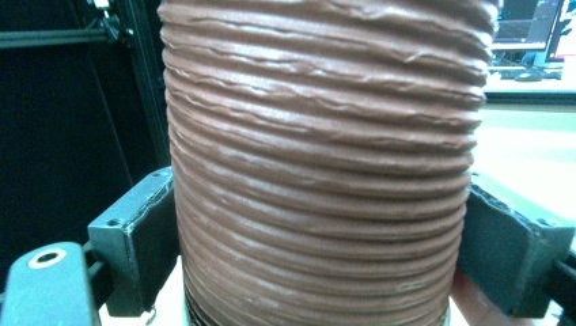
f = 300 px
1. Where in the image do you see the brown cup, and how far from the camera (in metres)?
(319, 169), 0.052 metres
